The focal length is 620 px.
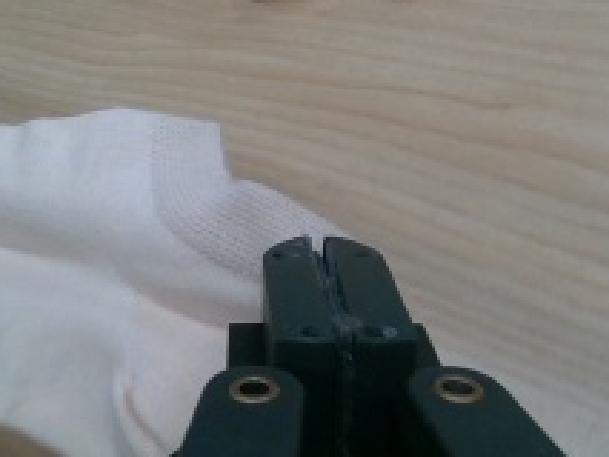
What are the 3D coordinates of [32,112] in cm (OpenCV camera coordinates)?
(-11.1, -4.7, 24.8)

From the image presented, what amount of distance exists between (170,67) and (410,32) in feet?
0.30

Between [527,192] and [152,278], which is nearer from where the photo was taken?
[152,278]

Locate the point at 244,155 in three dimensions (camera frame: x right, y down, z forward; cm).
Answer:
(-2.0, -2.4, 20.8)

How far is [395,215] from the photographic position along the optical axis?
0.18 m

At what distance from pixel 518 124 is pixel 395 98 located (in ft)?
0.13

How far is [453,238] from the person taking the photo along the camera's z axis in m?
0.17

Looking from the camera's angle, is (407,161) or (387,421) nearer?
(387,421)

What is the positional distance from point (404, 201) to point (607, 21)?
0.310 feet

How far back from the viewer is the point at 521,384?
0.15 meters

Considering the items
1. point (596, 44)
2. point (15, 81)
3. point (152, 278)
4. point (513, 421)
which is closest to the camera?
point (513, 421)

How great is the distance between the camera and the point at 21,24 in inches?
11.47

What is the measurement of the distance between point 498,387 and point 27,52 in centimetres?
26.9

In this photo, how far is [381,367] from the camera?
7.7 cm

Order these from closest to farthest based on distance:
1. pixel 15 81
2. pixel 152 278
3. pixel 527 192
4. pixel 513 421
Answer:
pixel 513 421 < pixel 152 278 < pixel 527 192 < pixel 15 81

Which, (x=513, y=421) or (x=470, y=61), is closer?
(x=513, y=421)

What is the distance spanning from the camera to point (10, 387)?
0.12 meters

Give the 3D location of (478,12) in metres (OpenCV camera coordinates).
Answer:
(0.061, -0.076, 0.226)

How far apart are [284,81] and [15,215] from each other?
116 millimetres

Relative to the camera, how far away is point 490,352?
0.498ft

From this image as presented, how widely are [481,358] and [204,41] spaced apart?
6.63 inches

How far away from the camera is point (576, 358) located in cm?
14.7

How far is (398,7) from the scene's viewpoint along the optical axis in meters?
0.24
